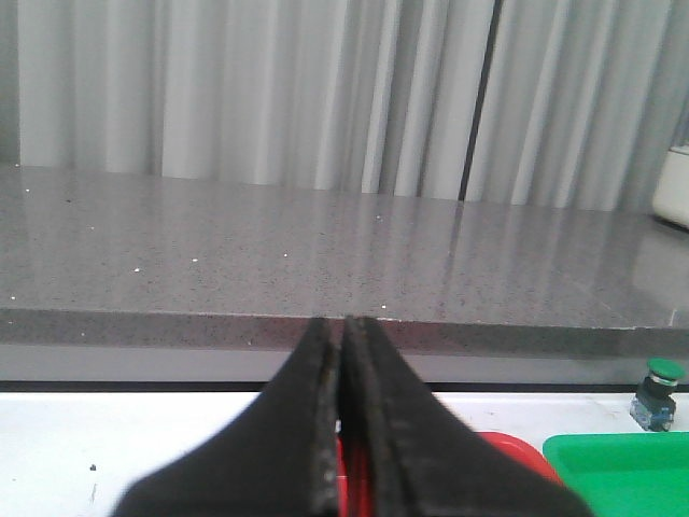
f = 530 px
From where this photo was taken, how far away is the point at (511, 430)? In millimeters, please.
583 mm.
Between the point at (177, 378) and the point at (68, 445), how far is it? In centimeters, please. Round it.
13 cm.
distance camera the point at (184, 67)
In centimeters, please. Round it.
105 cm.
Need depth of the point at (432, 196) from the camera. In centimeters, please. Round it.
124 cm.
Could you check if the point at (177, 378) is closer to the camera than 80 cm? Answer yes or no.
Yes.
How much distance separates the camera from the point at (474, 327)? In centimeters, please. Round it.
61 cm.
